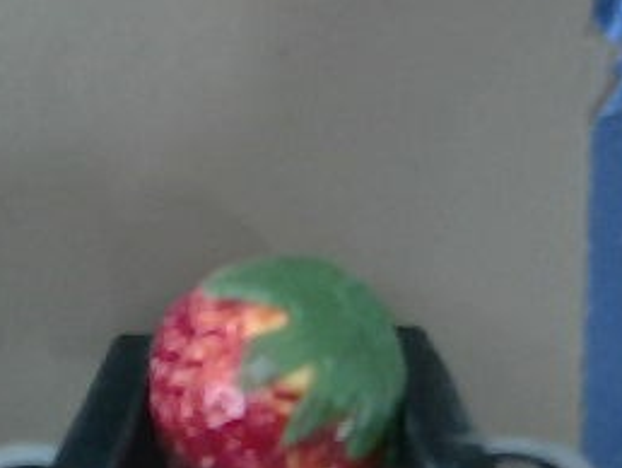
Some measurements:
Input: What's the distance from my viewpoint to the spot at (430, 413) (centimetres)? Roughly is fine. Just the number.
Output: 13
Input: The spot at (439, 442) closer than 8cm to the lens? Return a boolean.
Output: false
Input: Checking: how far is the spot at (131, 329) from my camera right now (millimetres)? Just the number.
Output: 149
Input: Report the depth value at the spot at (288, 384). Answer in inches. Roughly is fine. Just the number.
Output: 5
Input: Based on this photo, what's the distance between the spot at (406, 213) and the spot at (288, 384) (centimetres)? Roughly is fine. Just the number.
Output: 3
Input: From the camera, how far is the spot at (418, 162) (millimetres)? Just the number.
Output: 148
